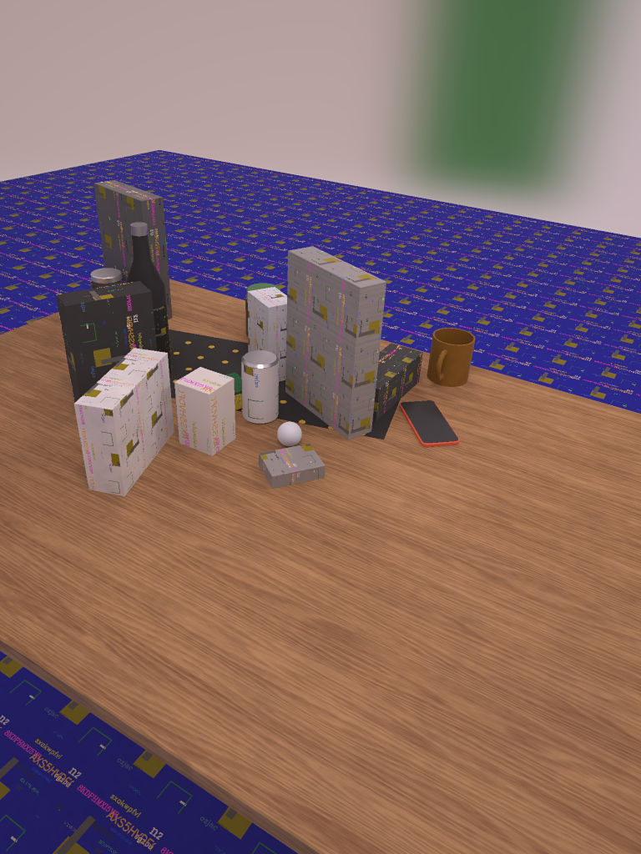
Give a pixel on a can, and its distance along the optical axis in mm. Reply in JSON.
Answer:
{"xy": [259, 386], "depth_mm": 1191}

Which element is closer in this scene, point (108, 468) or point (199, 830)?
point (108, 468)

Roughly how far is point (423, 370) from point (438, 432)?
257 millimetres

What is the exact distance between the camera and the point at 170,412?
1174 mm

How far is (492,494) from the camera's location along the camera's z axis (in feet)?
3.58

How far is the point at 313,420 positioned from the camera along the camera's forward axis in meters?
1.26

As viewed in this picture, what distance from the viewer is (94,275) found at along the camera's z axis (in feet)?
5.05

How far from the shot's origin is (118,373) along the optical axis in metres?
1.05

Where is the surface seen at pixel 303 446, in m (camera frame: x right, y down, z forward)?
(-0.029, 0.033, 1.139)

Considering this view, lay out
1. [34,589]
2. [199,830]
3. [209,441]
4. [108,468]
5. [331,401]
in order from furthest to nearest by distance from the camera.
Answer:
[199,830] → [331,401] → [209,441] → [108,468] → [34,589]

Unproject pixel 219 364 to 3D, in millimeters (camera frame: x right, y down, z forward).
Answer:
(-213, -131, 1430)

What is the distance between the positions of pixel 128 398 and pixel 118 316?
0.733 feet

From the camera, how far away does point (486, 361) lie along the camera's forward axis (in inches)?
125.03

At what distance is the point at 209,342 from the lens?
4.986ft

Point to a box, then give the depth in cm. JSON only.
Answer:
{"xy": [125, 420], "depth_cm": 100.8}

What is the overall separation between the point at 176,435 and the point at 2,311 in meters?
2.67

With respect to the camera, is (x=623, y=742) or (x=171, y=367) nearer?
(x=623, y=742)

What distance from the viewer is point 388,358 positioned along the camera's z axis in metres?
1.33

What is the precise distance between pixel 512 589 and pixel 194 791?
0.90m
